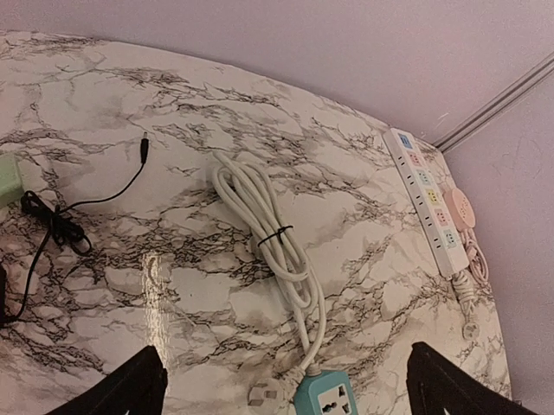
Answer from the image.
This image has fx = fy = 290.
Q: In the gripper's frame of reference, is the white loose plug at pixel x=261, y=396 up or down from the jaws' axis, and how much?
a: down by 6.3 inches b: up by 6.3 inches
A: a
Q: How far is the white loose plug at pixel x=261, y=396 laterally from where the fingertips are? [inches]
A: Left by 0.8 inches.
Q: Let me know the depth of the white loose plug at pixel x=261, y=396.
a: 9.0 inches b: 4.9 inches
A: a
